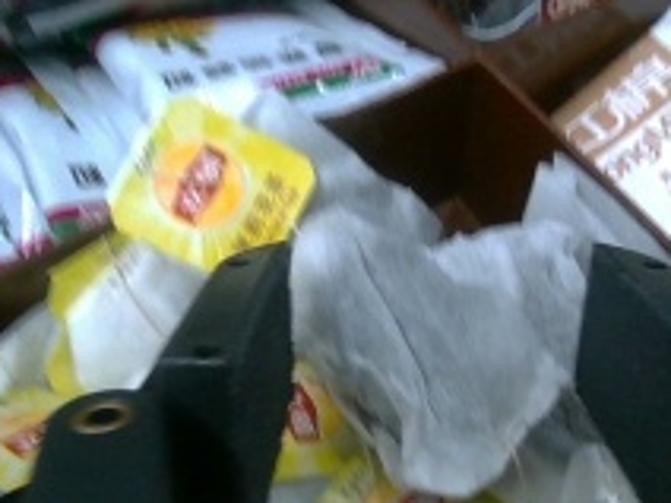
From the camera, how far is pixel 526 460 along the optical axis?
10.6cm

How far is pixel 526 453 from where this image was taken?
4.17 inches

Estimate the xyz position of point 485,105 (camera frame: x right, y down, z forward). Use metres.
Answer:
(0.033, -0.032, 0.149)

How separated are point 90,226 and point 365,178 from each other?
53 mm

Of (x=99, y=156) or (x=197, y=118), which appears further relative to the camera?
(x=99, y=156)

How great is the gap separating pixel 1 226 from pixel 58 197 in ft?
0.05

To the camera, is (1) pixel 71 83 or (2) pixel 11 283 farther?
(1) pixel 71 83

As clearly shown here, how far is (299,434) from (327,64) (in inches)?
3.29

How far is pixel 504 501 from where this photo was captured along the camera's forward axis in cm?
10.3

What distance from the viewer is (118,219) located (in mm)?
122

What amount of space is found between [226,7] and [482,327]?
0.12m

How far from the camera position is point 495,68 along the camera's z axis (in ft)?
0.47

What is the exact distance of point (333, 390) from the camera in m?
0.11

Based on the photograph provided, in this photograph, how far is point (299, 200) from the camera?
125mm

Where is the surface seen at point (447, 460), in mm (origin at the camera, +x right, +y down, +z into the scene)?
(15, 29, 93)

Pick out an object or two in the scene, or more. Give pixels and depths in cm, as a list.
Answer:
- grey-white paper teabag (444, 349): 10.3 cm

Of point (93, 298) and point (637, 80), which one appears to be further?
point (637, 80)

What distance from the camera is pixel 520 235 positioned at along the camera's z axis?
13.0 centimetres
